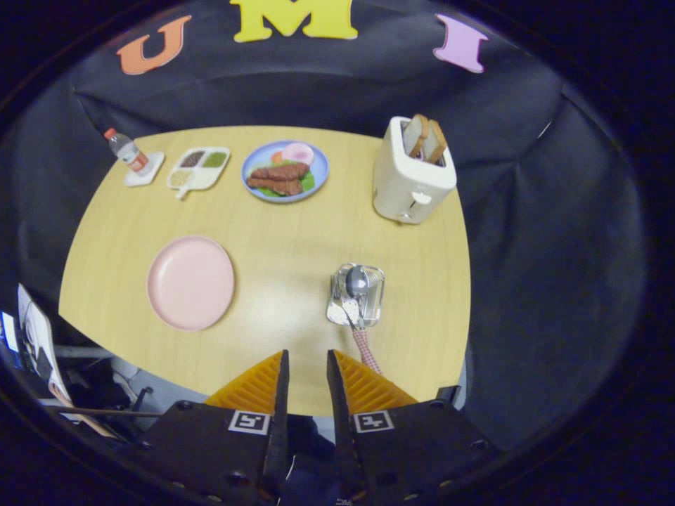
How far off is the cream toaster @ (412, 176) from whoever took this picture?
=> 343 mm
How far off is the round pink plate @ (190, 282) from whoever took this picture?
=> 377 mm
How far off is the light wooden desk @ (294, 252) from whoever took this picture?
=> 440 mm
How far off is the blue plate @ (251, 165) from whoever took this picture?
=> 484 mm
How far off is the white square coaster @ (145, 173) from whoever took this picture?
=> 435 mm
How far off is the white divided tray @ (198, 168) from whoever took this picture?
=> 466 mm
